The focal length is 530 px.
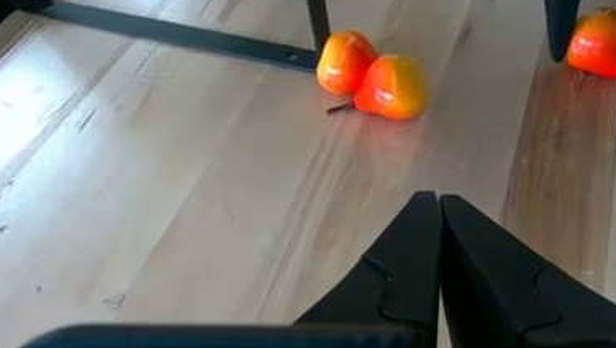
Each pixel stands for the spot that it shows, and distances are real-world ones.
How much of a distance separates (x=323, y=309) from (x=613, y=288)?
0.169 metres

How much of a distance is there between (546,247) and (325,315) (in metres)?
0.168

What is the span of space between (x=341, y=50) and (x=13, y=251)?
0.167 m

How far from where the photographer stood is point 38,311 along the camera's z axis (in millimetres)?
232

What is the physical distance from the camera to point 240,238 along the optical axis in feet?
0.763

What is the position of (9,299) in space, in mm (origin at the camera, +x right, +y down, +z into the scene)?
(-119, 50, 237)

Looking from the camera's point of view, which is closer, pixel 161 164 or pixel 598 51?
pixel 598 51

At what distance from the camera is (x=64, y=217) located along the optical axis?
10.05 inches

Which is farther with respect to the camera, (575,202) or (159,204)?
(159,204)

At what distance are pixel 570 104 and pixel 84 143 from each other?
9.41 inches

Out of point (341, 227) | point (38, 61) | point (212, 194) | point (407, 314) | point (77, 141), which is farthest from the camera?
point (38, 61)

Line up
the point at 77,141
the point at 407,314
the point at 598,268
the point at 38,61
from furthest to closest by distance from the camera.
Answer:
the point at 38,61, the point at 77,141, the point at 598,268, the point at 407,314

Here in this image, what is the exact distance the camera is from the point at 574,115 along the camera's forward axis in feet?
0.766

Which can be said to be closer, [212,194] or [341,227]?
[341,227]

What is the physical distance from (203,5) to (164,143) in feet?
0.344

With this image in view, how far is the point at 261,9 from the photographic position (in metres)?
0.317

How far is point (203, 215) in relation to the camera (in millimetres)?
242

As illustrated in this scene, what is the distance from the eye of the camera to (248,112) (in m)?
0.272

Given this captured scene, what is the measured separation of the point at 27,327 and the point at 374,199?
0.475 feet

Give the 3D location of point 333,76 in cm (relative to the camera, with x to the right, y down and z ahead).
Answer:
(1.2, -4.6, 25.0)

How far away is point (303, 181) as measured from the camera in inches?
9.54

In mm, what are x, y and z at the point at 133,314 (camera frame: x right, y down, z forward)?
(-66, 54, 222)

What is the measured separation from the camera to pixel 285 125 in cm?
26.3
